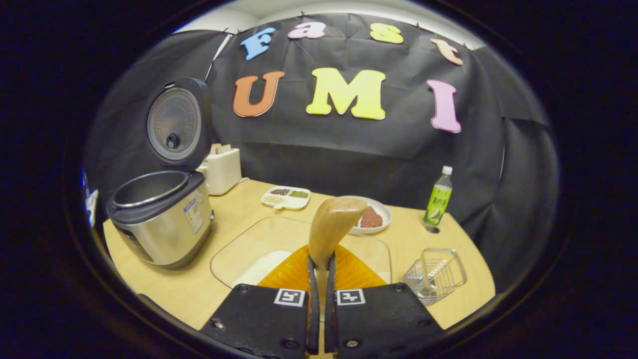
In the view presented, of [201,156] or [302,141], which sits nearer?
[201,156]

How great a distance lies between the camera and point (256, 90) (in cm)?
65.5

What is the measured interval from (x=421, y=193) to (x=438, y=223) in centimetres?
27.6

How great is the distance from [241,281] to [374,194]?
2.088 feet

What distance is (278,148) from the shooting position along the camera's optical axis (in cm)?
72.1

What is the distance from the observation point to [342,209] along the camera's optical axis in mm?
93

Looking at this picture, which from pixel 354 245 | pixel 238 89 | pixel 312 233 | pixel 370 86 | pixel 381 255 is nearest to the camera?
pixel 312 233

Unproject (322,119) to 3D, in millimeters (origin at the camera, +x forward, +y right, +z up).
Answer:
(649, 15, 308)

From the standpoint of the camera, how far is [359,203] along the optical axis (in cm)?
10.0

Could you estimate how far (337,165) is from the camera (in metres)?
0.69

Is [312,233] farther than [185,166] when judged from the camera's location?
No

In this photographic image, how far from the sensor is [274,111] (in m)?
0.68

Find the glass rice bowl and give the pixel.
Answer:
[239,249]

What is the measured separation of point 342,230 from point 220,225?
389 millimetres

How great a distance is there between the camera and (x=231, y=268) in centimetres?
22.8

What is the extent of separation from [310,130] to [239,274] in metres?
0.64

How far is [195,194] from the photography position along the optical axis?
0.23m

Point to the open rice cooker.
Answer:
(159,219)

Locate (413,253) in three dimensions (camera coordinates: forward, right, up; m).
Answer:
(0.303, 0.227, -0.193)
